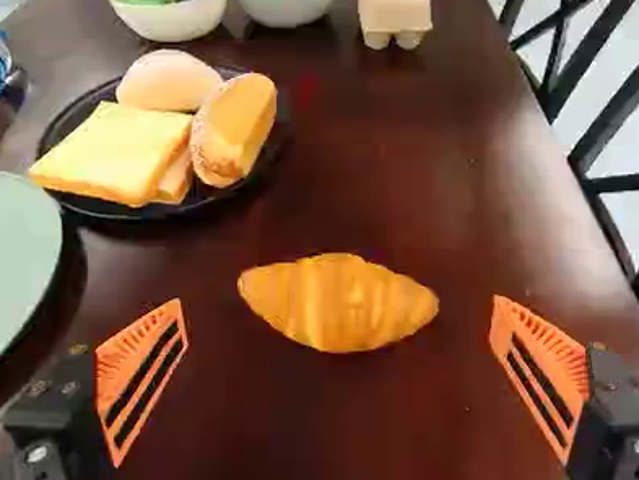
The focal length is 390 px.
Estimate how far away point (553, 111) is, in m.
0.81
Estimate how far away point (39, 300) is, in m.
0.29
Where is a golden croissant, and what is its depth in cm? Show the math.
Location: (339, 303)
Edge pixels: (247, 303), (438, 303)
Apparent span = 438 - 247 = 191 px
True span ≈ 13.4 cm
Depth = focal length · true span / apparent span = 390 · 13.4 / 191 = 27.4 cm
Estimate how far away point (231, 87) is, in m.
0.38
